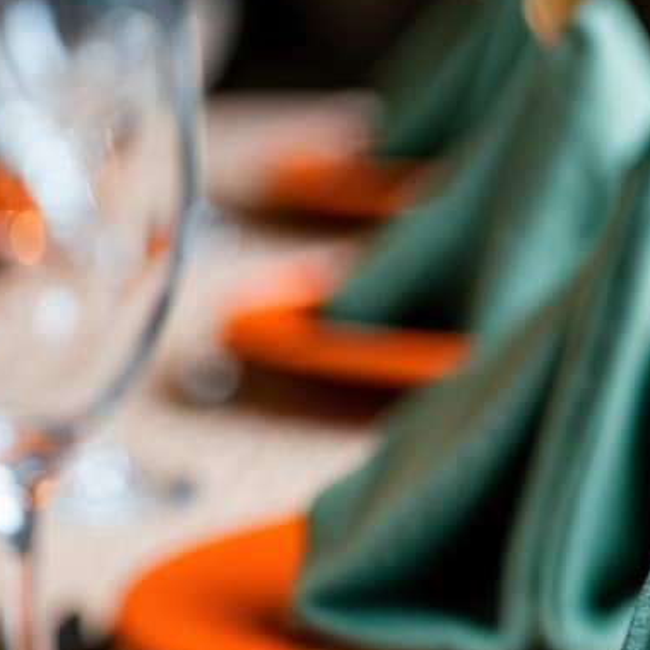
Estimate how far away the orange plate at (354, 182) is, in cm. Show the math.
Opposite edges: (256, 185), (419, 185)
True span ≈ 10.8 cm
Span in the image = 419 − 256 = 163 px
Focal length ≈ 2740 px
Distance = focal length × true span ÷ span in the image = 2740 × 10.8 ÷ 163 = 181.5 cm
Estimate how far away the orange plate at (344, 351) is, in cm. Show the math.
Opposite edges: (229, 307), (460, 362)
True span ≈ 11.0 cm
Span in the image = √((460 − 229)² + (362 − 307)²) = 237 px
Distance = focal length × true span ÷ span in the image = 2740 × 11.0 ÷ 237 = 127.2 cm
